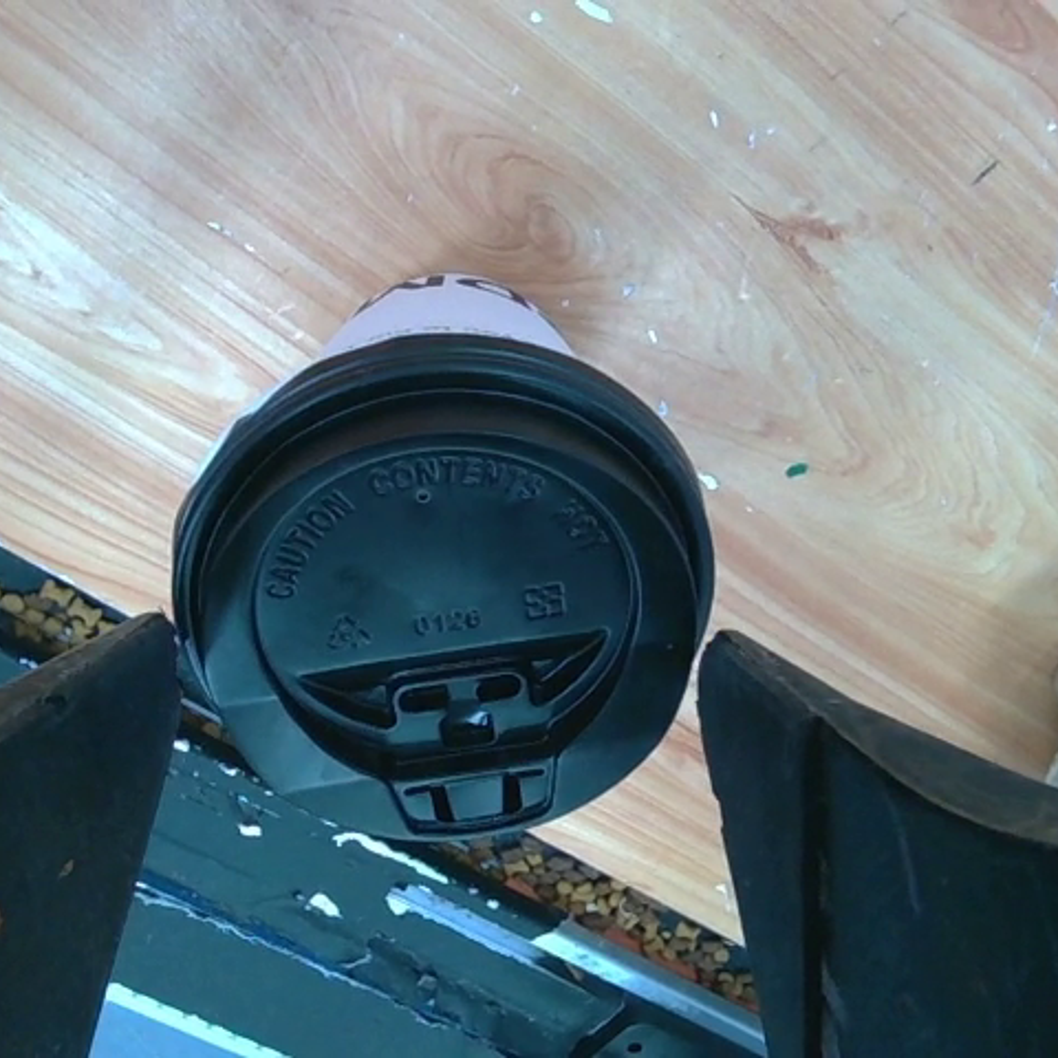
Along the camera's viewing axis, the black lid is 142mm out.
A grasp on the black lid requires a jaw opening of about 84mm.
